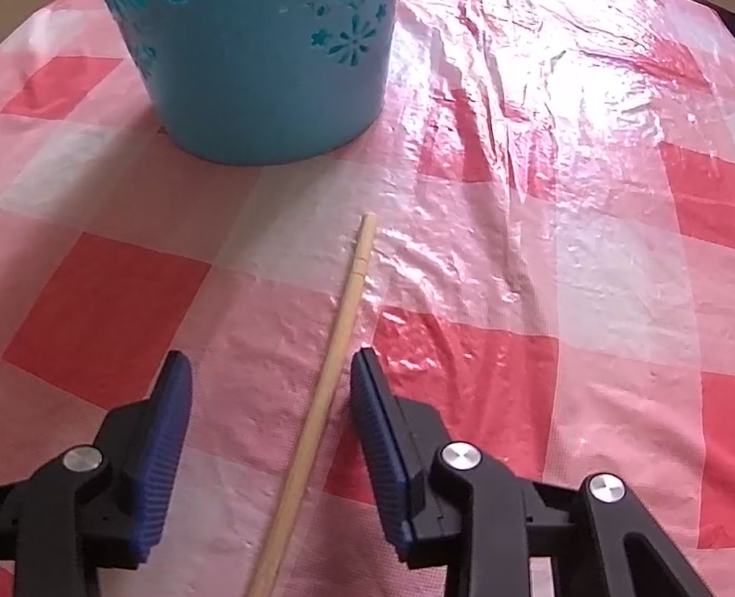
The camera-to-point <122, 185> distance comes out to 16.7cm.
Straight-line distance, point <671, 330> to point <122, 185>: 20.2cm.
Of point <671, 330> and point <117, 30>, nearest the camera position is point <671, 330>.
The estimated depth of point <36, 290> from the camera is 14.1cm.
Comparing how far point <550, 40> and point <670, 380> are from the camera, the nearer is point <670, 380>.
